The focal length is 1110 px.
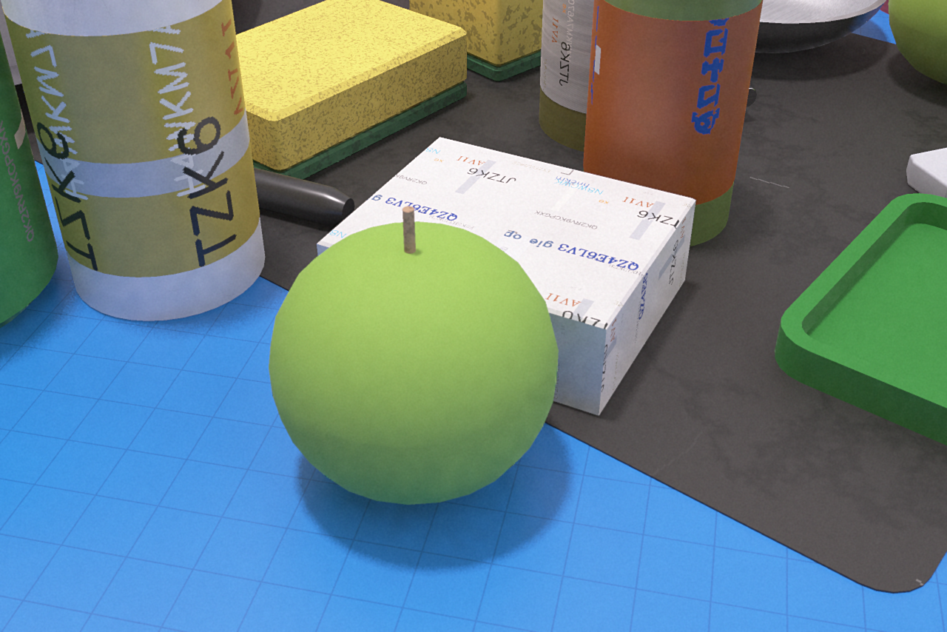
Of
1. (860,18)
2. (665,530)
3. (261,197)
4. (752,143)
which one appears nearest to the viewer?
(665,530)

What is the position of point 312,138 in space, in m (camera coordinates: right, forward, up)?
(-0.054, 0.375, 0.060)

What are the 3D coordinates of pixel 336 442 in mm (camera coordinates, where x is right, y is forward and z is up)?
(-28, 229, -26)

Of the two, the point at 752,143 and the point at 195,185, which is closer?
the point at 195,185

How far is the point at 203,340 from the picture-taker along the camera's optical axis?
310 mm

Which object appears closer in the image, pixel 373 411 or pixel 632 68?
pixel 373 411

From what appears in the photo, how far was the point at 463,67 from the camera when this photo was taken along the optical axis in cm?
42.3

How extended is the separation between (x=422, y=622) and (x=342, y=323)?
6.5 centimetres

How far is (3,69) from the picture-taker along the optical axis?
29.1 cm

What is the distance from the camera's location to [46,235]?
319mm

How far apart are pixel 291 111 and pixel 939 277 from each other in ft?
0.680

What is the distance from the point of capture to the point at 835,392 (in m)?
0.288

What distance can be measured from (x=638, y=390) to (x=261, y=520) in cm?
10.2

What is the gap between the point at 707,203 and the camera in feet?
1.115

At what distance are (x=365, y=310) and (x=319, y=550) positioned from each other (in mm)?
59

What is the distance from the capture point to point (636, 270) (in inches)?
11.20

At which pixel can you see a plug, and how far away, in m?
(302, 197), 0.351 m

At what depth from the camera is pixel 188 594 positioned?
23.8 cm
